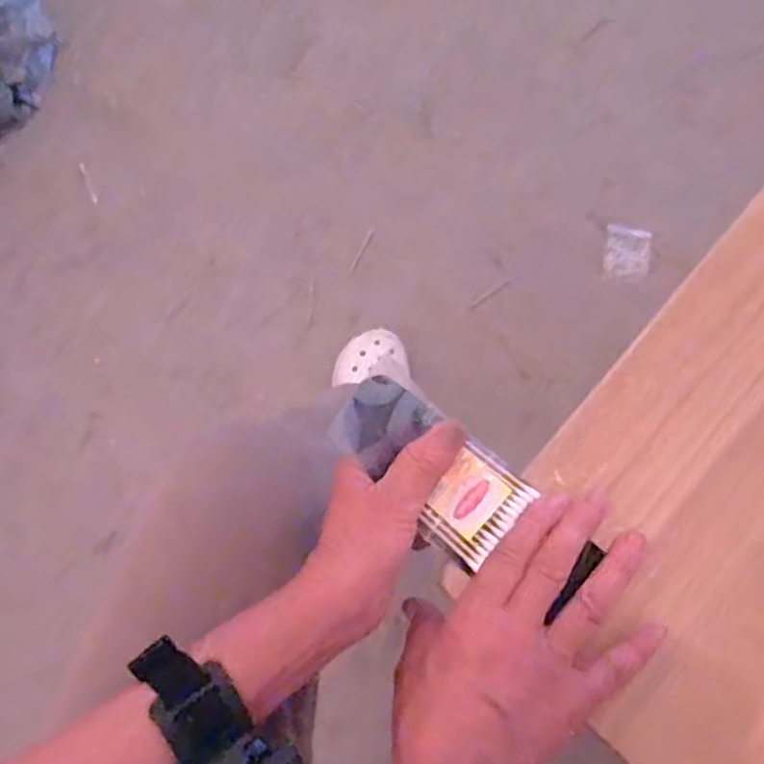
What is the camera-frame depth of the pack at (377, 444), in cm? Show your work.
Edges: (346, 402), (506, 533)
Physical size across the line of sight ≈ 12.0 cm
Size in pixels = √((506 − 346)² + (533 − 402)²) = 207 px
Focal length ≈ 700 px
Depth = focal length × physical size / size in pixels = 700 × 12.0 / 207 = 40.6 cm
